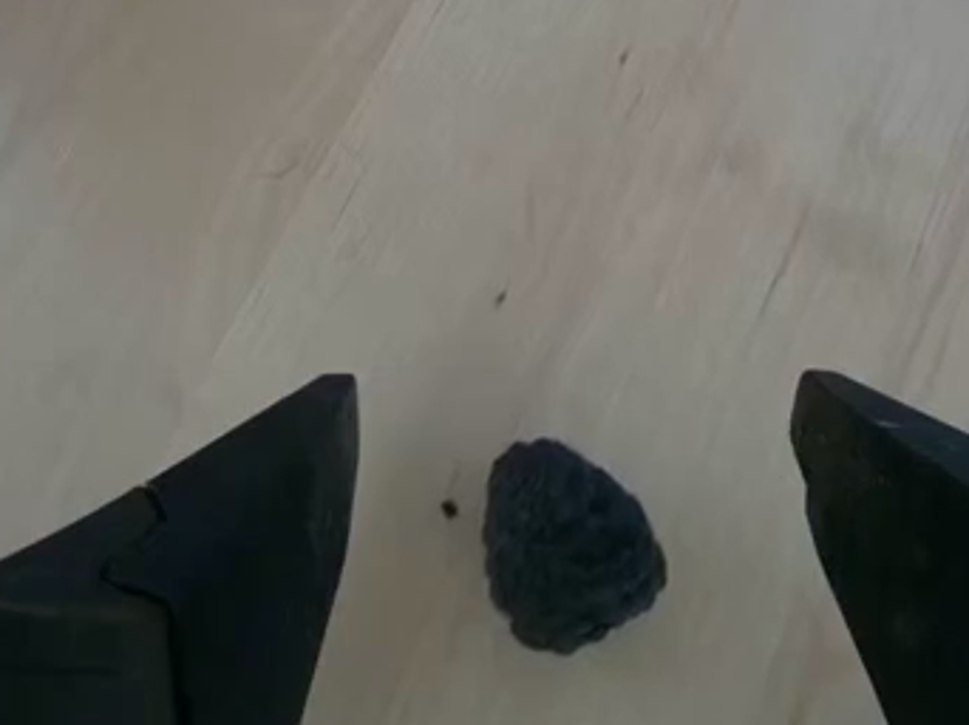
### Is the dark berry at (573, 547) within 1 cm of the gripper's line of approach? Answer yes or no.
no

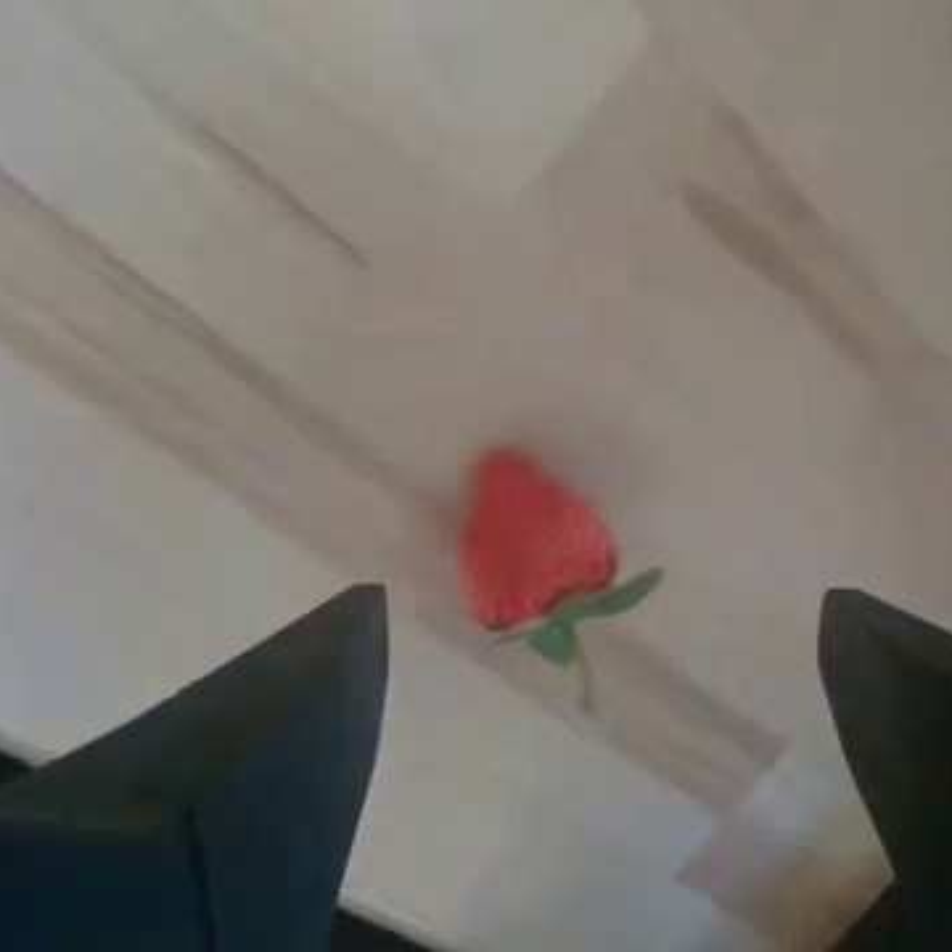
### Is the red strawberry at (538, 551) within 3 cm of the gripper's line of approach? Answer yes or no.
yes

